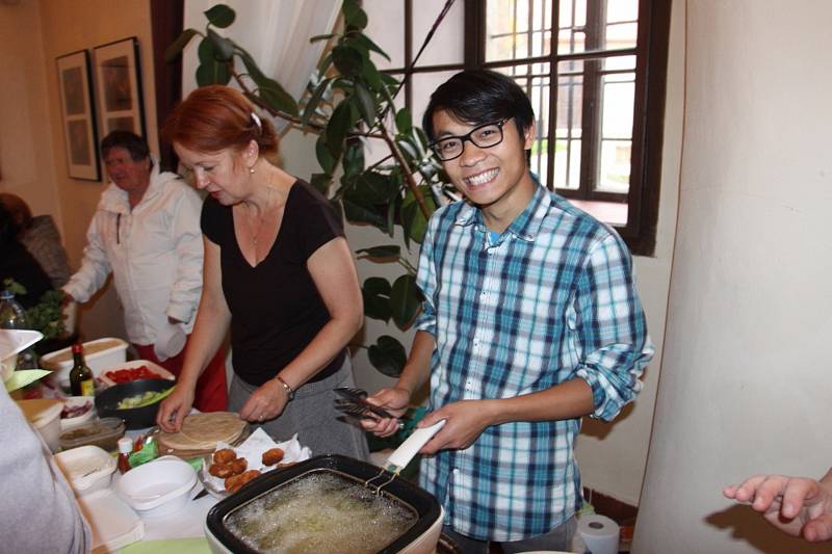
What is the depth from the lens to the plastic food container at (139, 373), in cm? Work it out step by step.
Opposite edges: (97, 378), (168, 371)
Actual span across the line of sight ≈ 21.6 cm
Span in pixels = √((168 − 97)² + (378 − 371)²) = 71 px
Focal length ≈ 640 px
Distance = focal length × actual span / span in pixels = 640 × 21.6 / 71 = 194.7 cm
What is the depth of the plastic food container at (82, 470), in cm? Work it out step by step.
Opposite edges: (66, 476), (116, 458)
Actual span across the line of sight ≈ 10.8 cm
Span in pixels = √((116 − 66)² + (476 − 458)²) = 53 px
Distance = focal length × actual span / span in pixels = 640 × 10.8 / 53 = 130.4 cm
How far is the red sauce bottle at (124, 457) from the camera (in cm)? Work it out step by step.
Opposite edges: (125, 436), (124, 472)
Actual span across the line of sight ≈ 7.7 cm
Span in pixels = √((125 − 124)² + (472 − 436)²) = 36 px
Distance = focal length × actual span / span in pixels = 640 × 7.7 / 36 = 136.9 cm
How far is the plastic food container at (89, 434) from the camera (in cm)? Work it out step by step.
Opposite edges: (62, 433), (124, 434)
Actual span across the line of sight ≈ 14.2 cm
Span in pixels = √((124 − 62)² + (434 − 433)²) = 62 px
Distance = focal length × actual span / span in pixels = 640 × 14.2 / 62 = 146.6 cm
